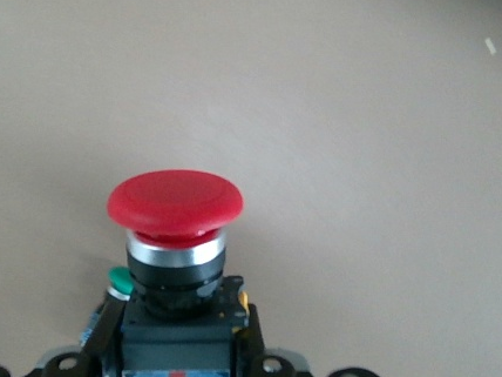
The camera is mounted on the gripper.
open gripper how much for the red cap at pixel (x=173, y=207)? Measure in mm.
roughly 40 mm
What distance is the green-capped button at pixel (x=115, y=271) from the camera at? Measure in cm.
Around 39.6 cm.
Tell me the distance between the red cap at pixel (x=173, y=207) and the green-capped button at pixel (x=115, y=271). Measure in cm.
Around 28.9 cm.
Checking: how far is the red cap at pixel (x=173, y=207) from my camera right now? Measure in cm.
Close to 12.8 cm.
